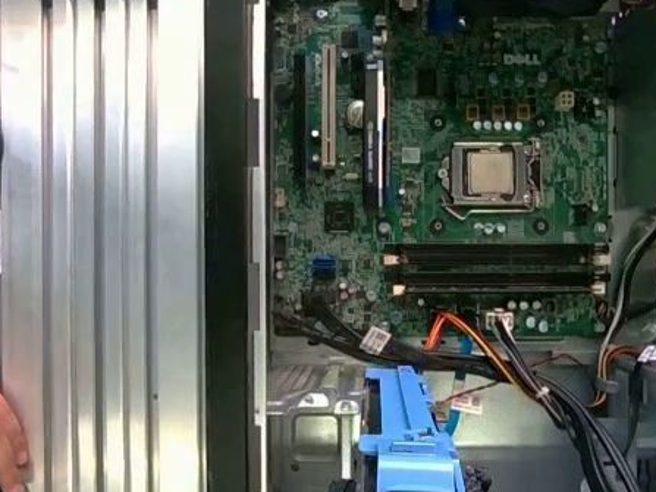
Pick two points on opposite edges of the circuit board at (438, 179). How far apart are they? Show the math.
Real size ≈ 19.9 cm
Endpoints: (436, 310), (442, 35)
Apparent size = √((442 − 436)² + (310 − 35)²) = 275 px
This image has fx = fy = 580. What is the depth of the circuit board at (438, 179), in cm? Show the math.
Depth = focal length × real size / apparent size = 580 × 19.9 / 275 = 42.0 cm
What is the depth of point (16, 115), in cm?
43.9
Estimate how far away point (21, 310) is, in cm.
44.2
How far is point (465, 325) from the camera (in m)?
0.382
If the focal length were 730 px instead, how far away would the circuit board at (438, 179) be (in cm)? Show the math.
Depth = focal length × real size / apparent size = 730 × 19.9 / 275 = 52.8 cm
